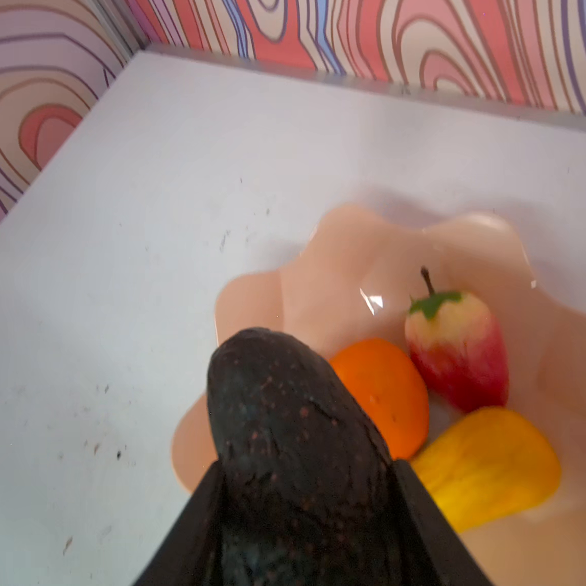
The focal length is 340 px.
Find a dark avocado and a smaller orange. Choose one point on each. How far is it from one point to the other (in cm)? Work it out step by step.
Dark avocado: pixel (309, 531), depth ≈ 7.7 cm
Smaller orange: pixel (374, 367), depth ≈ 19.5 cm
Offset in the image plane ≈ 3.8 cm
Depth offset = 19.5 - 7.7 = 11.8 cm
Straight-line distance = √(offset in the image plane² + depth offset²) = √(3.8² + 11.8²) = 12.4 cm
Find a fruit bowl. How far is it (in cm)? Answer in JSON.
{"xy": [585, 542], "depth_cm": 16.4}
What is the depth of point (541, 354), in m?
0.205
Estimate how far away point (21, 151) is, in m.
0.487
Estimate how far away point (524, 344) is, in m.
0.212
